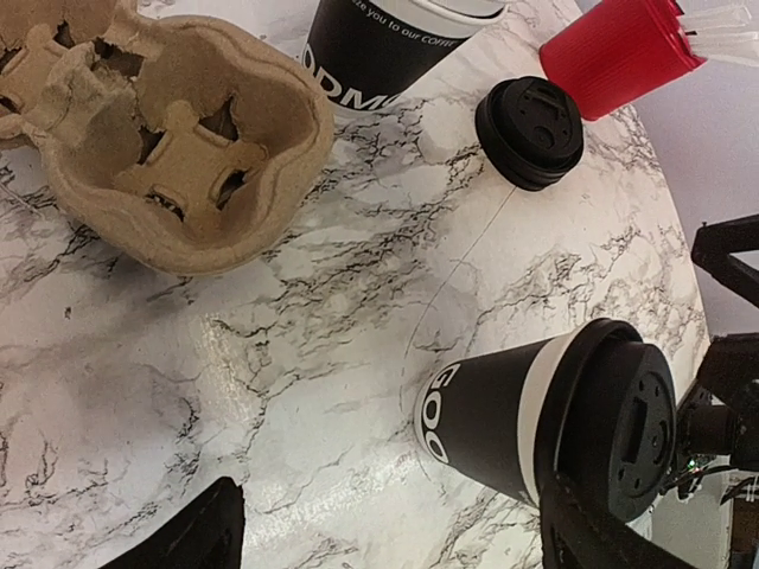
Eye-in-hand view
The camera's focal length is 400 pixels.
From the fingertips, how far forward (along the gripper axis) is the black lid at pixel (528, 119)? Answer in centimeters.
23.0 centimeters
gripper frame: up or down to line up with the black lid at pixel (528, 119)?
up
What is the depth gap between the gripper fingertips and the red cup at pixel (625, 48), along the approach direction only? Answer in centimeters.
28.4 centimeters
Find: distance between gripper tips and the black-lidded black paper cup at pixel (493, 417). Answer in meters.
0.065 meters
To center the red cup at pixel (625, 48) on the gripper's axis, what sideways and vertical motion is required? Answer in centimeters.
right by 21.9 centimeters and up by 17.7 centimeters
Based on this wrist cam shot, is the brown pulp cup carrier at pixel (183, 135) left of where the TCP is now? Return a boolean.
true
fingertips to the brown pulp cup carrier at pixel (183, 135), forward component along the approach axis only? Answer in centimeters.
11.7 centimeters
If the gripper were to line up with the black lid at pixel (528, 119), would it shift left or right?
right
